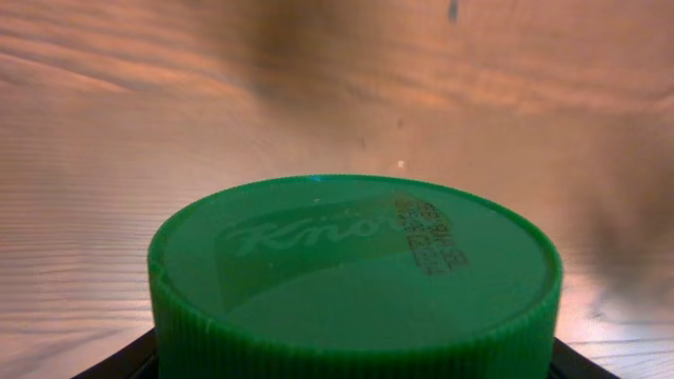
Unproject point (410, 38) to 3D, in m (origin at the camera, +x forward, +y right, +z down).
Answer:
(0.293, 0.061, -0.130)

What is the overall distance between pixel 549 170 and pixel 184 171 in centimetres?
33.6

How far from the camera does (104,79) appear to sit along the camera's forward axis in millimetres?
245

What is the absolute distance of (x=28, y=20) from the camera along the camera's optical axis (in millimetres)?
232

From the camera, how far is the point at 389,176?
11.80 inches

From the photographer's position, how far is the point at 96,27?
0.241 m

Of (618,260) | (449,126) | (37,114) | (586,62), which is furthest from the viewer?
(618,260)

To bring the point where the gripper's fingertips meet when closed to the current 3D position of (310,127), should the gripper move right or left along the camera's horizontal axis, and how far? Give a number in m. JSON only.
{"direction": "left", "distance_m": 0.023}

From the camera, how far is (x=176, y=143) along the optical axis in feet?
0.853

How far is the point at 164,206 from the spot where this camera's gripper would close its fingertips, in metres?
0.216

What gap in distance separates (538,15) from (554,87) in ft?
0.228

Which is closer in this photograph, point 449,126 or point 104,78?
point 104,78

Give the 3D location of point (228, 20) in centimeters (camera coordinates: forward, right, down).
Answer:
(25.9, -8.5, -12.9)

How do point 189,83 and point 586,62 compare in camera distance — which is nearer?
point 189,83

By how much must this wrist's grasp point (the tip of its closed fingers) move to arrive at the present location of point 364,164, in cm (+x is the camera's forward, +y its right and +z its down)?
(19.9, 2.3, -5.5)

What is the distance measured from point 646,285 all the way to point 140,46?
0.552 meters

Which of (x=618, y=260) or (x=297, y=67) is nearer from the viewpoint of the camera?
(x=297, y=67)

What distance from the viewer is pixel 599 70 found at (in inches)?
13.36

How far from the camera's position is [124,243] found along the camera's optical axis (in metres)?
0.259

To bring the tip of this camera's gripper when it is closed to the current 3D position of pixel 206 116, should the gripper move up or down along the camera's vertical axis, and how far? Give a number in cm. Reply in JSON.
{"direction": "up", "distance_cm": 9.0}

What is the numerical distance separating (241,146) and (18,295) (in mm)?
193

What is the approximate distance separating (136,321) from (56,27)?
22.2 cm

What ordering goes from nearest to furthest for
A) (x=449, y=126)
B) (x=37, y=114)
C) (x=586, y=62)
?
(x=37, y=114), (x=449, y=126), (x=586, y=62)

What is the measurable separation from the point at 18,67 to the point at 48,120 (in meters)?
0.038

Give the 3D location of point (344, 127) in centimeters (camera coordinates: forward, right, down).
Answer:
(28.8, 0.5, -5.2)

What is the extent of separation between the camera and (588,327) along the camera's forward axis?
1.211 feet

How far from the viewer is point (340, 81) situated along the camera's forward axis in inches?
11.15
